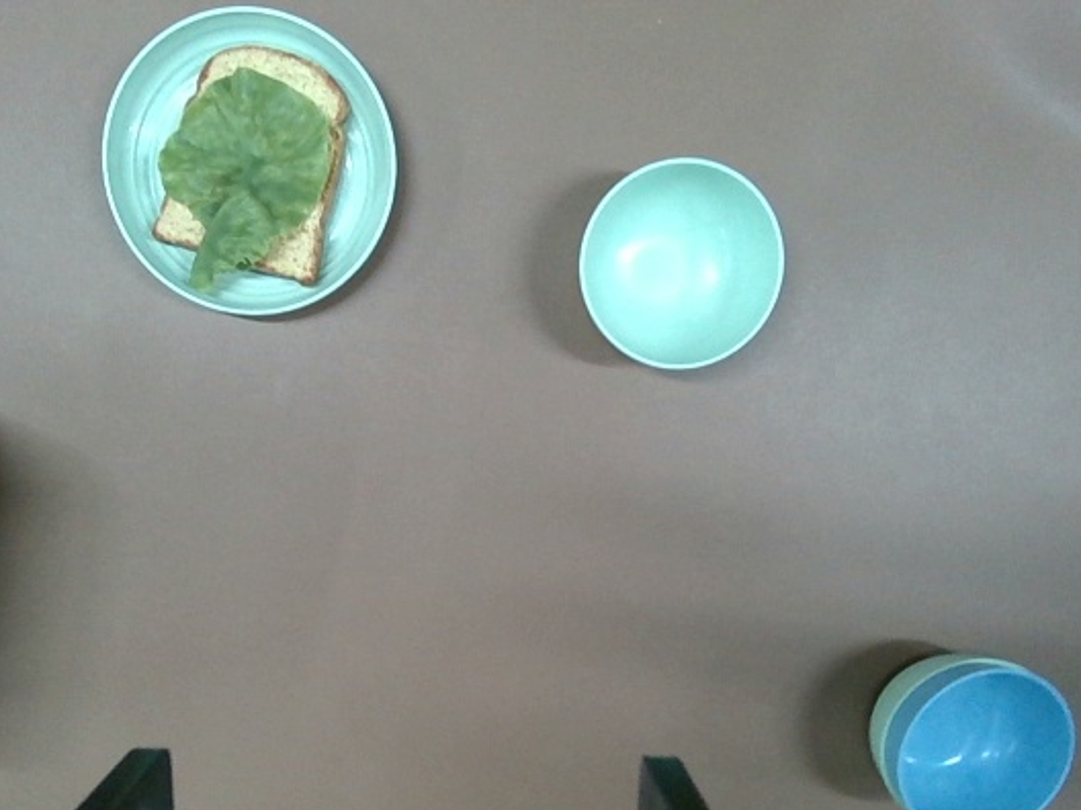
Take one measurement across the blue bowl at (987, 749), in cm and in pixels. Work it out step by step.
True size ≈ 13.9 cm
Edges: (877, 699), (1058, 790)
Size in the image = √((1058 - 877)² + (790 - 699)²) = 203 px
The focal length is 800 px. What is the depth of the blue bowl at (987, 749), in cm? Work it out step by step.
Depth = focal length × true size / size in the image = 800 × 13.9 / 203 = 54.8 cm
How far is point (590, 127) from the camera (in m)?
0.555
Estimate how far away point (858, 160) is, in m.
0.560
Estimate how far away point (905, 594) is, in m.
0.614
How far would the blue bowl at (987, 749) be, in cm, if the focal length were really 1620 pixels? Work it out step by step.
Depth = focal length × true size / size in the image = 1620 × 13.9 / 203 = 110.9 cm
